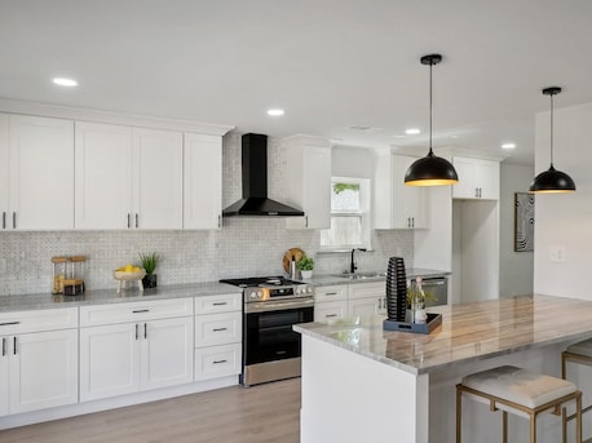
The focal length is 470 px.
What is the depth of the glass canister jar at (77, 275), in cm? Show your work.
Opposite edges: (77, 255), (76, 295)
True size ≈ 35.6 cm
Apparent size = √((77 − 76)² + (295 − 255)²) = 40 px
Depth = focal length × true size ÷ apparent size = 470 × 35.6 ÷ 40 = 418.3 cm
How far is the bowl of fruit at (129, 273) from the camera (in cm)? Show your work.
Opposite edges: (113, 272), (145, 272)
True size ≈ 27.9 cm
Apparent size = 145 − 113 = 32 px
Depth = focal length × true size ÷ apparent size = 470 × 27.9 ÷ 32 = 409.8 cm
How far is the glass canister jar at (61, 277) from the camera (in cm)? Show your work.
Opposite edges: (59, 255), (59, 294)
True size ≈ 33.1 cm
Apparent size = 294 − 255 = 39 px
Depth = focal length × true size ÷ apparent size = 470 × 33.1 ÷ 39 = 398.9 cm
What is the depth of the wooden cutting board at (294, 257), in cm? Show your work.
Opposite edges: (302, 249), (284, 270)
True size ≈ 31.6 cm
Apparent size = √((302 − 284)² + (270 − 249)²) = 28 px
Depth = focal length × true size ÷ apparent size = 470 × 31.6 ÷ 28 = 530.4 cm
